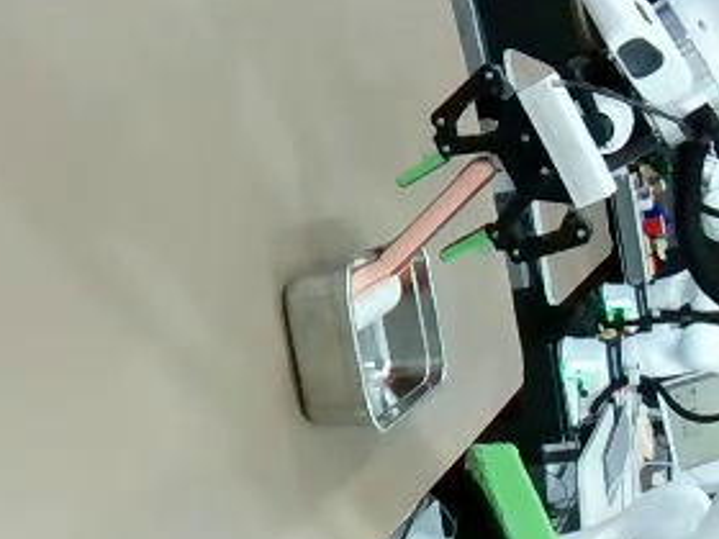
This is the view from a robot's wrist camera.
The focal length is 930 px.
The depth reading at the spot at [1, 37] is 42.1 centimeters.
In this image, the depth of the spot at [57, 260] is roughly 43.9 centimeters.
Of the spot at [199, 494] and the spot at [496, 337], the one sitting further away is the spot at [496, 337].
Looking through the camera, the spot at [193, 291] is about 55.0 centimeters away.
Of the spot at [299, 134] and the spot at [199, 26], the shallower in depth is the spot at [199, 26].
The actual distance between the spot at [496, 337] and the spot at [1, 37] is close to 84.4 centimeters.
